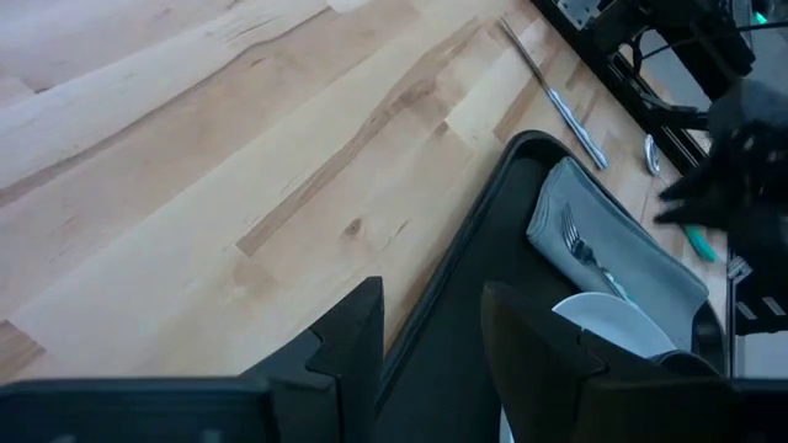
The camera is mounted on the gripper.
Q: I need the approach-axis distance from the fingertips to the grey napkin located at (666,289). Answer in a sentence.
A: The forward distance from the fingertips along the tool axis to the grey napkin is 11.7 in.
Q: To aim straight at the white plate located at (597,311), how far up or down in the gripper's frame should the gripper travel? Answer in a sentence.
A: In the gripper's frame, the white plate located at (597,311) sits relative to its pointing line, up or down, at 5.6 in down.
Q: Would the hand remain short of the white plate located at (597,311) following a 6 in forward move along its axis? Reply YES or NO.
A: YES
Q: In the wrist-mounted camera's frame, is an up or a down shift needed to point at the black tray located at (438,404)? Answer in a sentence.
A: In the camera picture, the jaws need to travel toward the black tray by going down.
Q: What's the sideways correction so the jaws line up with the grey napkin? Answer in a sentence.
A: The lateral move that lines the hand up with the grey napkin is 11.5 in to the right.
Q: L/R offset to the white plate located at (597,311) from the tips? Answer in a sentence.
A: Seen from the wrist camera, the white plate located at (597,311) is offset from the fingertips by 6.8 in to the right.
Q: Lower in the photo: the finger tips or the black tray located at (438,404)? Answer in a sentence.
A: In the photo, the black tray located at (438,404) appears lower than the finger tips.
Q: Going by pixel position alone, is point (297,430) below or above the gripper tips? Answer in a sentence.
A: Point (297,430) appears below the gripper tips in the image.
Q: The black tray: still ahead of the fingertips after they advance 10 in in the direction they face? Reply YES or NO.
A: NO
